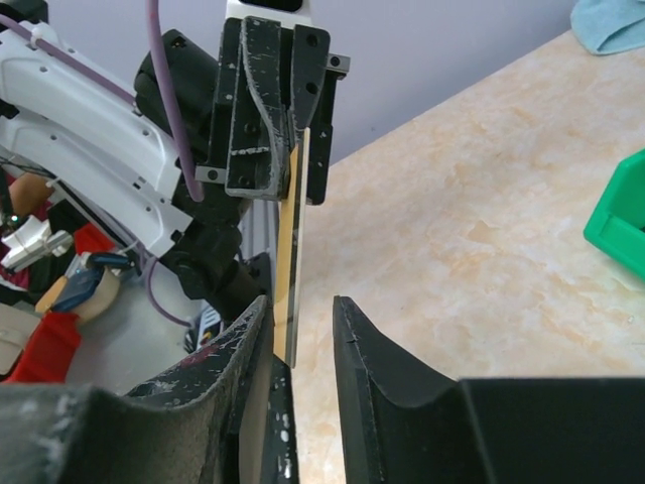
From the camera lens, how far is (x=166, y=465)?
0.165ft

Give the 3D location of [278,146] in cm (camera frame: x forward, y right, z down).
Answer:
(19.5, -2.0, -4.2)

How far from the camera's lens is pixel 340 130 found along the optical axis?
0.774 meters

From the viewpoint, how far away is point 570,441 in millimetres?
31

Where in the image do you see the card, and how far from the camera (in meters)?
(290,253), 0.172 meters

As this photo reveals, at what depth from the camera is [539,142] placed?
0.521 m

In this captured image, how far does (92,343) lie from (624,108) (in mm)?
827

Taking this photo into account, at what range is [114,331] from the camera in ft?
2.337

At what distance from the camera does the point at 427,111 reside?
2.351ft

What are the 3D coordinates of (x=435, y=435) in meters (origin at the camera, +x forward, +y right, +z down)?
(0.044, 0.011, 0.020)

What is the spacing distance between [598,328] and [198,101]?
0.345m

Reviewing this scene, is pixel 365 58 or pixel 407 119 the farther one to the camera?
pixel 407 119

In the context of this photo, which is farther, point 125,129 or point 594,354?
point 125,129

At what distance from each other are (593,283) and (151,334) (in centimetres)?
57.3

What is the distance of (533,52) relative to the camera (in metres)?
0.682

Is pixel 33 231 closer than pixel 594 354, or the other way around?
pixel 594 354

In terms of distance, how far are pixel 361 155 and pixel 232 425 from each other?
679 mm

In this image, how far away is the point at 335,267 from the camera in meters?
0.551
